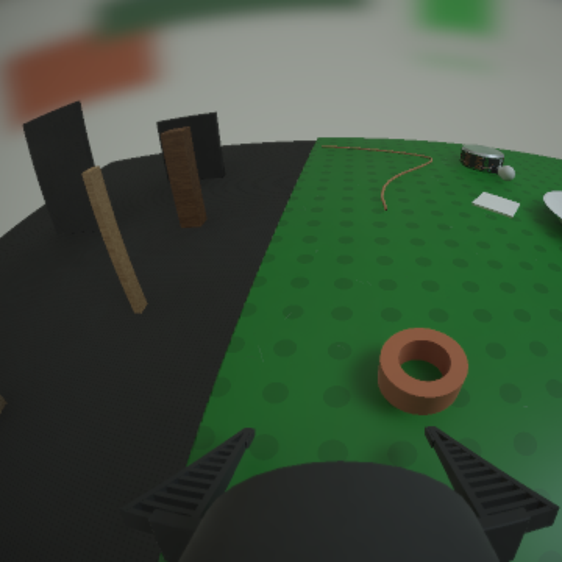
What forward advance puts the fingertips level with the spot at pixel x=406, y=291 in mm? Roughly is fine. -> 122 millimetres
What forward advance puts the fingertips level with the roll of tape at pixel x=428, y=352 in mm? Roughly is fine. -> 55 millimetres
What forward advance puts the fingertips level with the tile in mm? Roughly is fine. -> 270 millimetres
